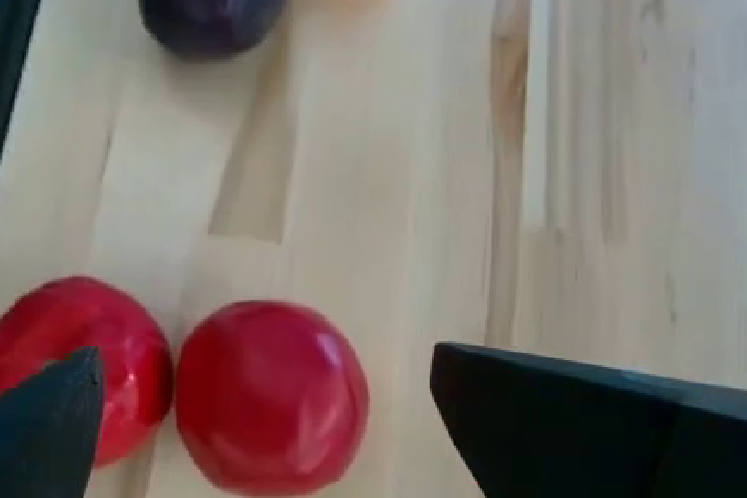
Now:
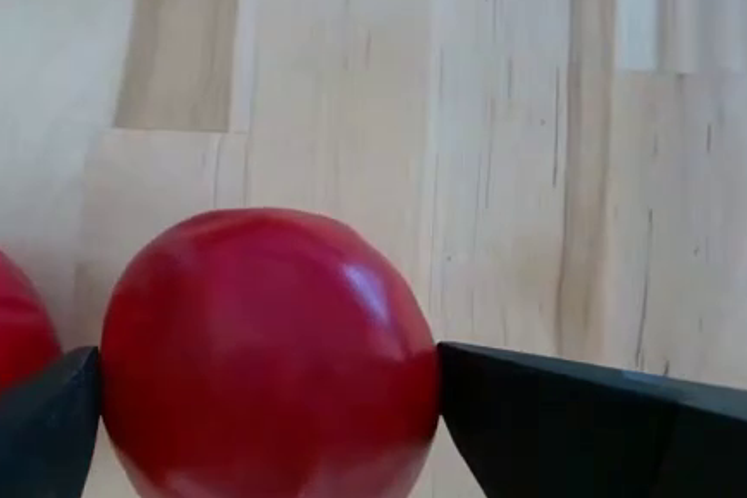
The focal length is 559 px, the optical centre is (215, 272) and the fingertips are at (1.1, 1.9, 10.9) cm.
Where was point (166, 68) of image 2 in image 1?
[245, 199]
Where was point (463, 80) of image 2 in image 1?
[429, 224]
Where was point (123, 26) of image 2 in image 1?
[219, 170]
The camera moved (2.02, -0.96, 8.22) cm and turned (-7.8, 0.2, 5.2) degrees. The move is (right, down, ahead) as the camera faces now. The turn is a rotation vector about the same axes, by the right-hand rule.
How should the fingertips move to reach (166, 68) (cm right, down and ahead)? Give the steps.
Same point in image 1: (245, 199)
Lens distortion: small
Without the rotation = (245, 199) rotated by (7.8, -0.2, -5.2) degrees = (233, 117)
Disparity in x = 233 - 166 = 67 px
Pixels from centre = 233 - 215 = 18 px
Depth = (focal length * move right - pixels from centre * move ahead) / disparity = (559 * 2.02 - 18 * 8.22) / 67 = (1129.18 - 147.96) / 67 = 981.22 / 67 = 14.6 cm
Right of the camera = (x - centre x) * depth / focal length = (166 - 215) * 14.6 / 559 = -1.3 cm
Down from the camera = (y - centre y) * depth / focal length = (68 - 272) * 14.6 / 559 = -5.3 cm
From the fingertips = (right, down, depth) - fingertips = (-1.3, -5.3, 14.6) - (1.1, 1.9, 10.9) = (-2.4, -7.2, 3.7) cm
If I closed now, would that point be between the fingertips? no
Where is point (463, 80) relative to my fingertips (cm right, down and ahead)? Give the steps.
Same point in image 1: (429, 224)
Lens distortion: small
Without the rotation = (429, 224) rotated by (7.8, -0.2, -5.2) degrees = (423, 126)
Disparity in y = 126 - 80 = 46 px
Pixels from centre = 126 - 272 = -146 px
Depth = (focal length * move down - pixels from centre * move ahead) / disparity = (559 * (-0.96) - (-146) * 8.22) / 46 = (-536.64 - (-1200.12)) / 46 = 663.48 / 46 = 14.4 cm
Right of the camera = (x - centre x) * depth / focal length = (463 - 215) * 14.4 / 559 = 6.4 cm
Down from the camera = (y - centre y) * depth / focal length = (80 - 272) * 14.4 / 559 = -4.9 cm
From the fingertips = (right, down, depth) - fingertips = (6.4, -4.9, 14.4) - (1.1, 1.9, 10.9) = (5.3, -6.8, 3.5) cm
If I closed now, would that point be between the fingertips? no
